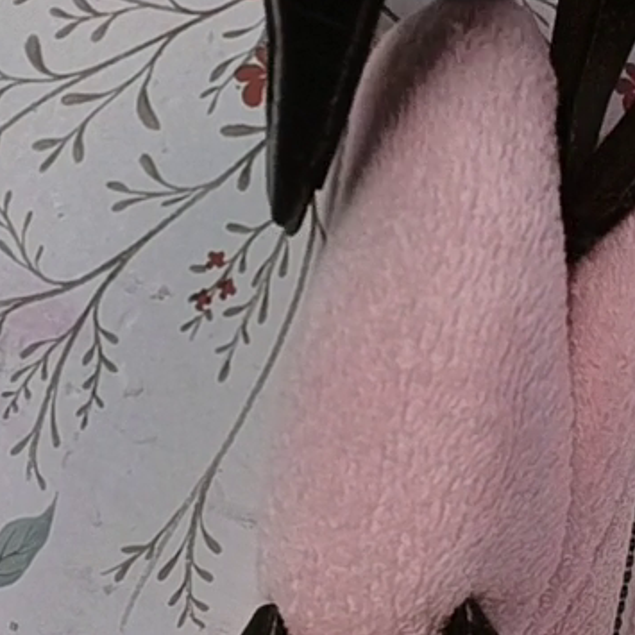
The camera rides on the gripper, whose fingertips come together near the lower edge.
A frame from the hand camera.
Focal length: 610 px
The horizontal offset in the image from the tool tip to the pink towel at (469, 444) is 13 millimetres right.
